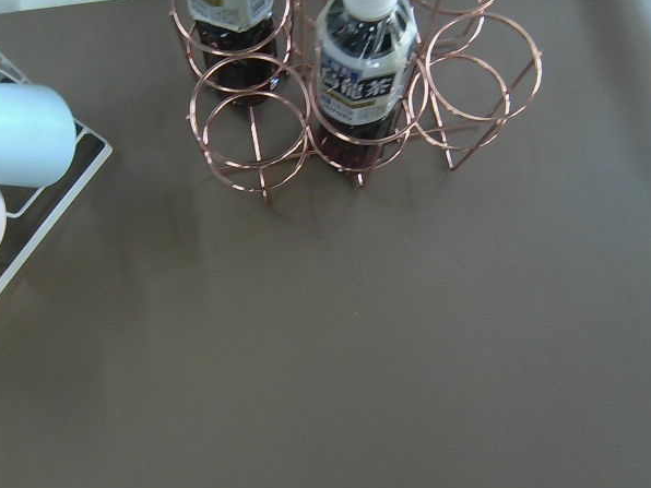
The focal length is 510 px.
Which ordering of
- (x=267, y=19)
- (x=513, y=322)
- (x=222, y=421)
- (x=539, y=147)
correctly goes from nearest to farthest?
(x=267, y=19) → (x=222, y=421) → (x=513, y=322) → (x=539, y=147)

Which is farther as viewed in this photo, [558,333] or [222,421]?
[558,333]

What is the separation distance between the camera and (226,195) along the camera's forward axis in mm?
470

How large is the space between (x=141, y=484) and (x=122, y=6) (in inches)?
17.49

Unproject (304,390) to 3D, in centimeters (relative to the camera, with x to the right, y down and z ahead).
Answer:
(-1.9, 12.8, 44.4)

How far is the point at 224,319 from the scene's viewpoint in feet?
1.477

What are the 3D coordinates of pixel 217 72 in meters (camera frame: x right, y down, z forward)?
(-0.094, -0.150, 0.443)

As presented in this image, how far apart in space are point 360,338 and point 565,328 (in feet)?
0.615

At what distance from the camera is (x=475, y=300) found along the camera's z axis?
1.529 ft

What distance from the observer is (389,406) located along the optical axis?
0.445m

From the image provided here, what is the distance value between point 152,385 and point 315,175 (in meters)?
0.238

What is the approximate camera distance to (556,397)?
45.5 cm

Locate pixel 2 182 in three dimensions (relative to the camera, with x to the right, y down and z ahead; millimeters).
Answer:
(-228, -43, 354)

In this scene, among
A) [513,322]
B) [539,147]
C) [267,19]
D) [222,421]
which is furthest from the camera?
[539,147]

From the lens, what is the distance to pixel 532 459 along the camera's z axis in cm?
44.4

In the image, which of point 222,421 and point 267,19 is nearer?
point 267,19

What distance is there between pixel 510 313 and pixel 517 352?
3.4 centimetres

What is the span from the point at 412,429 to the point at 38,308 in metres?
0.344

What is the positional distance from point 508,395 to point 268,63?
362 mm

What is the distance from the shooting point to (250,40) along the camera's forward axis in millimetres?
409

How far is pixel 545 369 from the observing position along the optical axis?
0.459 metres

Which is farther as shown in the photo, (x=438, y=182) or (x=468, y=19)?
(x=468, y=19)

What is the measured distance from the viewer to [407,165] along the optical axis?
0.485 meters
